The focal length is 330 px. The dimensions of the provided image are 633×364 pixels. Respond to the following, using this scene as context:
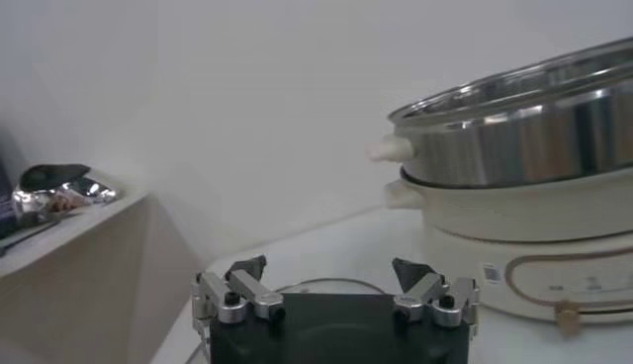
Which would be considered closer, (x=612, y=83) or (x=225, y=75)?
(x=612, y=83)

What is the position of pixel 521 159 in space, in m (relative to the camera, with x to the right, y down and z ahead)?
(0.162, -0.022, 0.256)

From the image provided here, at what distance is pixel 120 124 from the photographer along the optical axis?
66.0 cm

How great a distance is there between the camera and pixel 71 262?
71.4cm

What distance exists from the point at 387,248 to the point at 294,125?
30.7cm

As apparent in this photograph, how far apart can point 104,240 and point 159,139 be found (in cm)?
25.8

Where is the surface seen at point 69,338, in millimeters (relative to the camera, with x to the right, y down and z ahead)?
(-578, 354, 757)

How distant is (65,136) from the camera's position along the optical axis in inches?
26.08

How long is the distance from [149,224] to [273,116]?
1.168ft

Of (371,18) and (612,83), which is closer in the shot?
(612,83)

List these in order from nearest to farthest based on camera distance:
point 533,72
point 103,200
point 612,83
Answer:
point 612,83 → point 533,72 → point 103,200

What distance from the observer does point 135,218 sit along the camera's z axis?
69.8cm

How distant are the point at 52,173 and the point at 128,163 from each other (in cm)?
12.7

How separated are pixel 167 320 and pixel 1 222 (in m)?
0.387

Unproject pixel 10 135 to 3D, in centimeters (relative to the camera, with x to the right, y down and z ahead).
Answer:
(-62.4, -10.7, 66.0)

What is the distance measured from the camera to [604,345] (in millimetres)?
270

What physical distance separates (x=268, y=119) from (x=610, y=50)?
53.0cm

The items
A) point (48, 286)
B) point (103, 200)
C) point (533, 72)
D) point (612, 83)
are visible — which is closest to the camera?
point (612, 83)

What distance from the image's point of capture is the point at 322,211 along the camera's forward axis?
706 mm

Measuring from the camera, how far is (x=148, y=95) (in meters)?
0.649

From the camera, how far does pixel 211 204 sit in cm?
69.8

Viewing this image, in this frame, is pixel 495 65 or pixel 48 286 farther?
pixel 48 286

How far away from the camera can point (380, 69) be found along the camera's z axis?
652 millimetres
